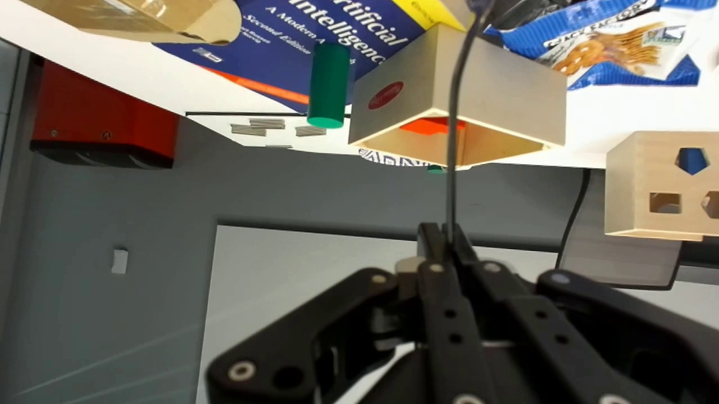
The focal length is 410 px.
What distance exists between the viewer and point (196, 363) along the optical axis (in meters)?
2.076

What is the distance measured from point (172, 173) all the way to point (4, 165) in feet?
3.223

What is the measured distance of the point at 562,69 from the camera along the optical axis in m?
0.361

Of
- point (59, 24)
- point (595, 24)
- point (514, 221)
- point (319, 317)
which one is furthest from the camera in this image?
point (514, 221)

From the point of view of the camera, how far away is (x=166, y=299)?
83.78 inches

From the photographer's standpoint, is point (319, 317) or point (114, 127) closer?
point (319, 317)

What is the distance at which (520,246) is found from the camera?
1.792 m

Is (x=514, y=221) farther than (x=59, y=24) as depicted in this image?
Yes

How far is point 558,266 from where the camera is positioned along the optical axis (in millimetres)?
1489

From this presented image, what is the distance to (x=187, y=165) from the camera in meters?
2.144

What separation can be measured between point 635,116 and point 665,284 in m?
1.205

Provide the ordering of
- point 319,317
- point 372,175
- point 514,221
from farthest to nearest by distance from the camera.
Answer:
point 372,175 > point 514,221 > point 319,317

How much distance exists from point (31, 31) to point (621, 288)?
1715mm

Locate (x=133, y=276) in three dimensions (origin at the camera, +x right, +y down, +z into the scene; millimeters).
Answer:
(-1208, 387, 2177)

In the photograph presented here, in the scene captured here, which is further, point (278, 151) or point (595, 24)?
point (278, 151)

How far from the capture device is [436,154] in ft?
1.411

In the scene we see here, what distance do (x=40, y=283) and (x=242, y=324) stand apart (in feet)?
4.102

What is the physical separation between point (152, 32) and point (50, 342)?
8.783 ft

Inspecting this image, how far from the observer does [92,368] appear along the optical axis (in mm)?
2203

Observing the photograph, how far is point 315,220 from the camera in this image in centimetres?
198.1

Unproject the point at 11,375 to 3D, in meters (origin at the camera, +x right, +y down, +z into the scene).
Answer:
(-1.964, 0.963, 2.306)

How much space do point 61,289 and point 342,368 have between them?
2.759 meters

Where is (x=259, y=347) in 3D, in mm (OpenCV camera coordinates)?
(-23, 32, 91)
